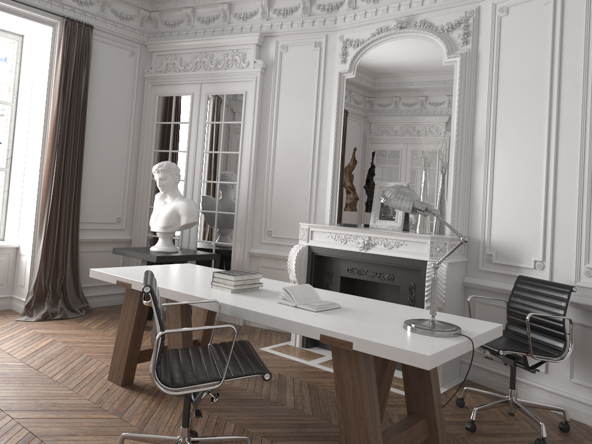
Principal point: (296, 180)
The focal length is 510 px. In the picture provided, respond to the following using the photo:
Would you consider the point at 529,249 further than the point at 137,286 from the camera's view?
Yes

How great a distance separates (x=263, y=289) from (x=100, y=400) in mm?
1225

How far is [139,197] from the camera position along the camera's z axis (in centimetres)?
607

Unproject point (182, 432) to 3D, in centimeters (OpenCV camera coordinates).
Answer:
(-54, 119, 241)

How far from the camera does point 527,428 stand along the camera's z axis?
3221 millimetres

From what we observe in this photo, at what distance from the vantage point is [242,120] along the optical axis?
5.59 metres

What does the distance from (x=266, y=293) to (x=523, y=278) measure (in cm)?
181

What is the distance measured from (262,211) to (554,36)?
3173 mm

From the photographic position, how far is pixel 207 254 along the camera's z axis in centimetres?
522

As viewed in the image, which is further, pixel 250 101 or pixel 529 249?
pixel 250 101

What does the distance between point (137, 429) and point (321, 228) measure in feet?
7.68

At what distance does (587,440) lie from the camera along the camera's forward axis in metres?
3.11

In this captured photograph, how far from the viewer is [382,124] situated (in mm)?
4805

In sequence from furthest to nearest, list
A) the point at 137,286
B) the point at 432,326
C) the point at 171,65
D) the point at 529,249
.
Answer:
the point at 171,65 → the point at 529,249 → the point at 137,286 → the point at 432,326

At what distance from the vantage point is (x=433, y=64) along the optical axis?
453 centimetres

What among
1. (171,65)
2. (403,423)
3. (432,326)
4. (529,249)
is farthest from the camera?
(171,65)

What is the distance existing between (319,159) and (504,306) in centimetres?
225

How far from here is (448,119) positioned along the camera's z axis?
173 inches

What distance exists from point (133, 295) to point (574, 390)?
305cm

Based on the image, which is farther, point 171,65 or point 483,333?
point 171,65

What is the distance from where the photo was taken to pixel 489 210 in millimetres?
4089

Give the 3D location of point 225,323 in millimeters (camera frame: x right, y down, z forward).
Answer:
(-749, 1525, 5452)

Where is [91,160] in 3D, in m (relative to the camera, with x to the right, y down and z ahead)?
(-2.31, -0.23, 5.75)
